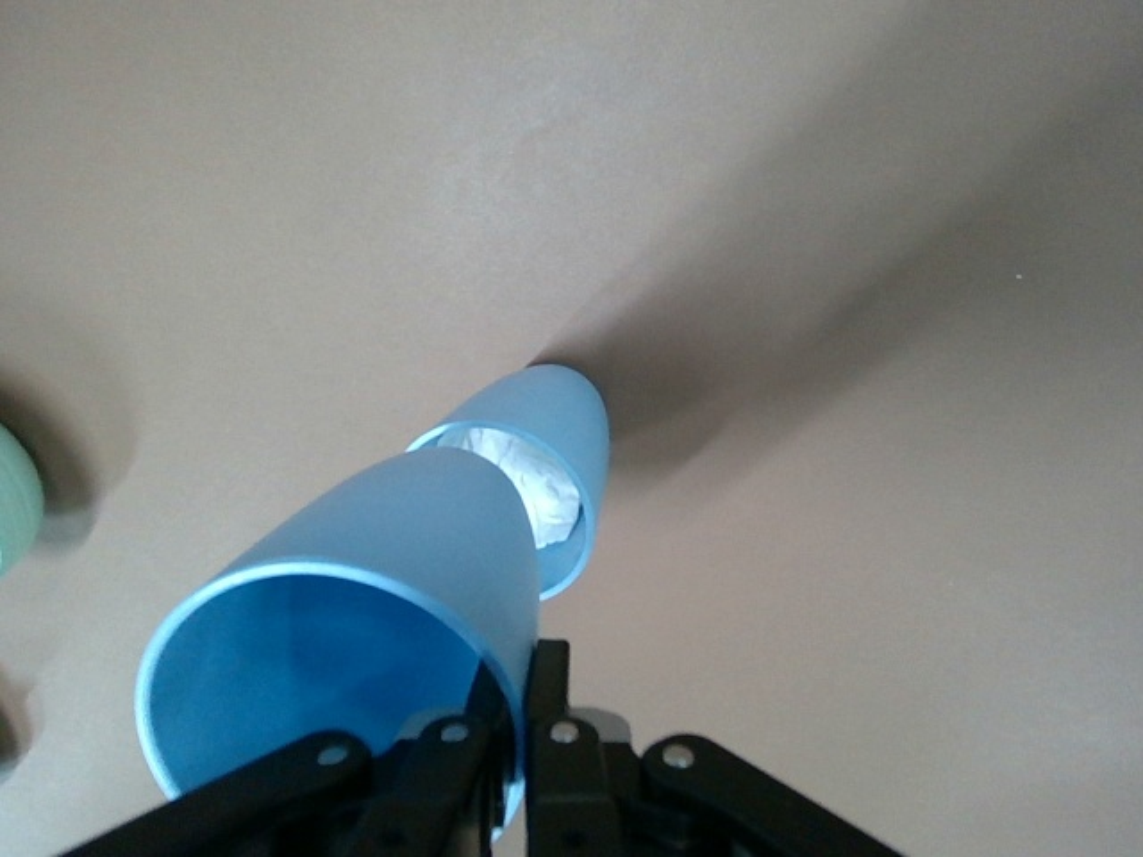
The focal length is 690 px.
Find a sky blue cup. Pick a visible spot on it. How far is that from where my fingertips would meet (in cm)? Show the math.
Where the fingertips would meet: at (530, 682), depth ≈ 16.4 cm
Sky blue cup: at (359, 620), depth ≈ 19.7 cm
Ahead = object depth - fingertip depth = 19.7 - 16.4 = 3.3 cm
Right of the fingertips ≈ -5.1 cm
Down from the fingertips ≈ -0.6 cm
Total distance = √(ahead² + right² + down²) = √(3.3² + (-5.1)² + (-0.6)²) = 6.1 cm
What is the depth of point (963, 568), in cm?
33.5
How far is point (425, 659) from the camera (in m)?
0.196
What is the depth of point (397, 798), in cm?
9.5
